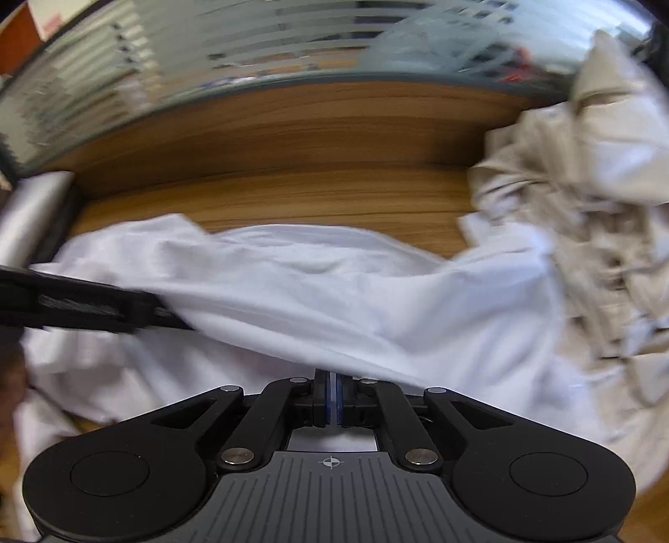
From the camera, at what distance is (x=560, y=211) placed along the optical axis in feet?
0.856

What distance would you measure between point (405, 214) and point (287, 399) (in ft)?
1.039

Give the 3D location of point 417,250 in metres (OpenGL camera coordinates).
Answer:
(0.084, 0.041, -0.314)

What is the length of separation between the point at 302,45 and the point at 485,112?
24.1cm

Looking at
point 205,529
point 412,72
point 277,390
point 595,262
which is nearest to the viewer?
point 205,529

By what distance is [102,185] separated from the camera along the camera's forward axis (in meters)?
0.432

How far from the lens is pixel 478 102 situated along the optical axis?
12.32 inches

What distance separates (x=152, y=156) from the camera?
39.6 cm

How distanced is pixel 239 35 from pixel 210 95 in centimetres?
9.2

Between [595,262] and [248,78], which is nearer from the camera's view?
[595,262]

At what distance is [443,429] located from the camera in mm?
71

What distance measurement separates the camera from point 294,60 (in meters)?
0.297

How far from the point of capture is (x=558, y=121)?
0.760ft

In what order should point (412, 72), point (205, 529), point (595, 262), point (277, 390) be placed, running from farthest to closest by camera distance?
point (412, 72) → point (595, 262) → point (277, 390) → point (205, 529)

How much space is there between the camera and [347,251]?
1.035 feet

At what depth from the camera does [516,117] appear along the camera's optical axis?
31.5 centimetres

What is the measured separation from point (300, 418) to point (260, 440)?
31mm

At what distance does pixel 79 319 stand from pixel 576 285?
0.419 meters

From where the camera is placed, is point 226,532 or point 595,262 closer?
point 226,532

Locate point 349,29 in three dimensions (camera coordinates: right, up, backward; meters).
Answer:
(0.016, 0.293, -0.260)

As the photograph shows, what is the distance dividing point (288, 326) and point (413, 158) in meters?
0.354

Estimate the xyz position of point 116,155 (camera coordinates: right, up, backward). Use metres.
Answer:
(-0.355, 0.220, -0.383)
